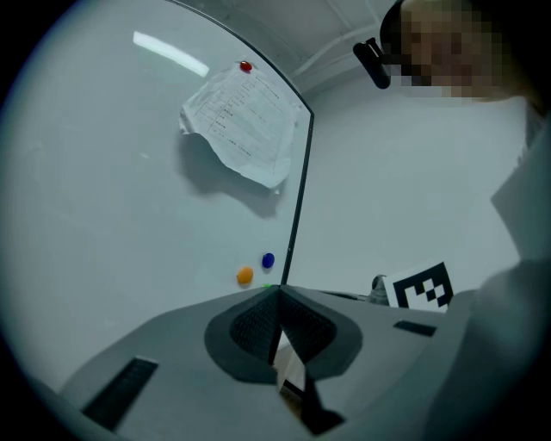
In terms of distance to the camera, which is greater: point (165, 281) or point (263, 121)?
point (263, 121)
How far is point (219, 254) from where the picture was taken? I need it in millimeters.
175 millimetres
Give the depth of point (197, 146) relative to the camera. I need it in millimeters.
144 millimetres
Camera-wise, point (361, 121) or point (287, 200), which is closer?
point (287, 200)
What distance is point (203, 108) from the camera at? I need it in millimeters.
134 millimetres
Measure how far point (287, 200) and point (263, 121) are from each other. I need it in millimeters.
167 millimetres
